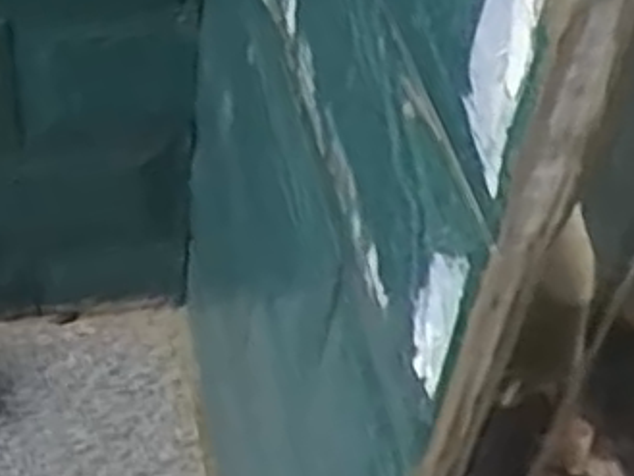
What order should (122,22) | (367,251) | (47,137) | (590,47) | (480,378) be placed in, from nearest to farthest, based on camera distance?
(590,47) < (480,378) < (367,251) < (122,22) < (47,137)

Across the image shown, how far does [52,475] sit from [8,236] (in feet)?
0.77

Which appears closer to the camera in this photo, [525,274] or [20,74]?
[525,274]

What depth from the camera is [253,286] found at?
1100 millimetres

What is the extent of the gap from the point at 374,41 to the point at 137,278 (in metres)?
0.72

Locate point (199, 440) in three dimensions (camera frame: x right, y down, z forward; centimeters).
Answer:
(-11.2, 19.5, 105.8)

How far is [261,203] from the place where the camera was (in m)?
1.04

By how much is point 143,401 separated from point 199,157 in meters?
0.25

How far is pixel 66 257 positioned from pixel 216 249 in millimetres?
151

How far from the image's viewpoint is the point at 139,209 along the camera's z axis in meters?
1.05

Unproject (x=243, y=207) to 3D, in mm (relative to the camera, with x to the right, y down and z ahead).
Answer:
(-69, -29, 1050)

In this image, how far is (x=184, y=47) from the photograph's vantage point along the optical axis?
0.92 metres

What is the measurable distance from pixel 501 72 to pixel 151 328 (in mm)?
857

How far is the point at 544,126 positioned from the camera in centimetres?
30.6

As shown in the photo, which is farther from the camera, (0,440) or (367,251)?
(0,440)

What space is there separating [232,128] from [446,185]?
24.44 inches

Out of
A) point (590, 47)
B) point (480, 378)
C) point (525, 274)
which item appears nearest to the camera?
point (590, 47)

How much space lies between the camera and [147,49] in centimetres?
91.2

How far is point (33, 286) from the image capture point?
1097 millimetres

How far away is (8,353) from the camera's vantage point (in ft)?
3.60

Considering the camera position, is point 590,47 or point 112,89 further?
point 112,89

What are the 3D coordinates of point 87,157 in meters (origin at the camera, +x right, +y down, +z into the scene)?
(-0.210, -0.074, 0.999)

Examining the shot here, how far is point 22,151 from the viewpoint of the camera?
0.98 metres
